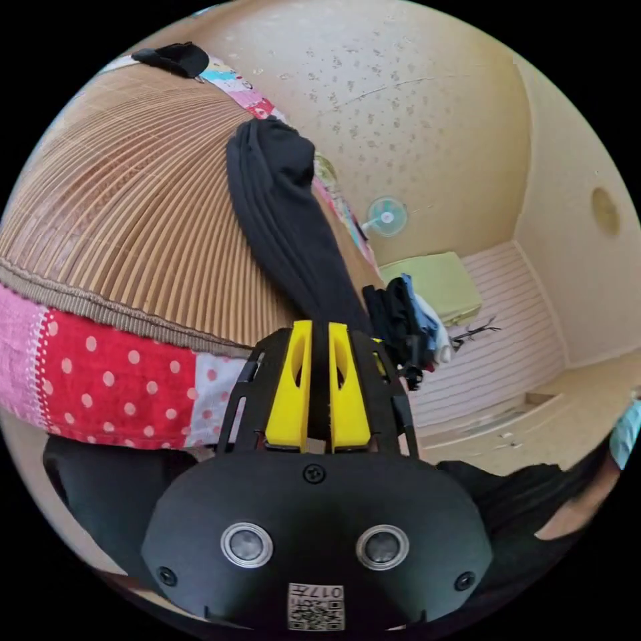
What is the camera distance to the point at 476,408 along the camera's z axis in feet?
5.89

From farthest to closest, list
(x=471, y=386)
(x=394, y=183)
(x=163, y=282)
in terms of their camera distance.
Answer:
(x=471, y=386) → (x=394, y=183) → (x=163, y=282)

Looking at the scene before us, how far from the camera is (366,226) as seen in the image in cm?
157.0

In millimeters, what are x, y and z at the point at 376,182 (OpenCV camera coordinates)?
(475, -1257, 1332)

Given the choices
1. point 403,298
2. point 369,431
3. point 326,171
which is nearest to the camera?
point 369,431

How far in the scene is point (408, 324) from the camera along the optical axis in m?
0.65

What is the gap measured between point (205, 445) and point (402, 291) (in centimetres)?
72.5

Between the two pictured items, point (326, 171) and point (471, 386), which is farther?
point (471, 386)

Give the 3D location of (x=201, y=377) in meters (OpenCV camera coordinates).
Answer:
(-0.089, 0.038, 0.120)

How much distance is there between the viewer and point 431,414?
6.846ft

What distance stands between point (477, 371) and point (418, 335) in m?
2.16

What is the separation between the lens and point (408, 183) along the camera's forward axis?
1.33m

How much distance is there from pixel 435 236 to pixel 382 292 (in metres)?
1.93

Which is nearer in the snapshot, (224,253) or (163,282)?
(163,282)

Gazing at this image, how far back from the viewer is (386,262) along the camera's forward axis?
2315 millimetres

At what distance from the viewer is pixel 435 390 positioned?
84.13 inches

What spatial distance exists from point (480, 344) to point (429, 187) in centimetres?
198.1

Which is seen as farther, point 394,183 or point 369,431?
point 394,183

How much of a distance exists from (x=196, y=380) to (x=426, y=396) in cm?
267.7

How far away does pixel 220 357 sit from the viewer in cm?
14.0

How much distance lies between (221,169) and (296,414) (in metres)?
0.33

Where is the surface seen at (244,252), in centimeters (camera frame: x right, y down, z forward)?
(-9.4, -8.9, 20.5)

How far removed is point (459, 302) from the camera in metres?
1.94
